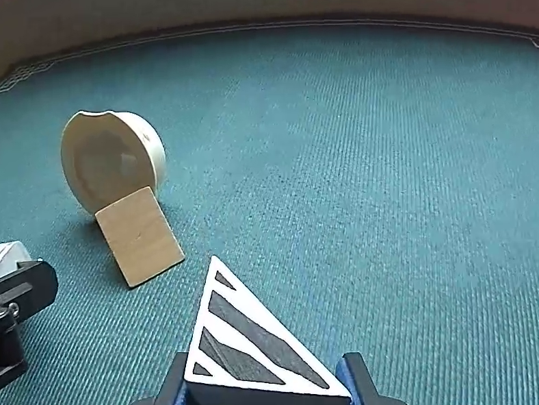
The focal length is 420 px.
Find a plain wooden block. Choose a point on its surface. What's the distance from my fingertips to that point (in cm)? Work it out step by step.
Where the fingertips would meet: pixel (275, 369), depth ≈ 12.9 cm
Plain wooden block: pixel (138, 234), depth ≈ 19.0 cm
Forward = object depth − fingertip depth = 19.0 − 12.9 = 6.1 cm
Right of the fingertips ≈ -6.3 cm
Down from the fingertips ≈ -4.6 cm
Total distance = √(forward² + right² + down²) = √(6.1² + (-6.3)² + (-4.6)²) = 9.9 cm
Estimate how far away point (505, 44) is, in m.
0.33
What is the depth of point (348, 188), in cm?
21.4
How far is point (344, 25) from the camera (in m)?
0.38
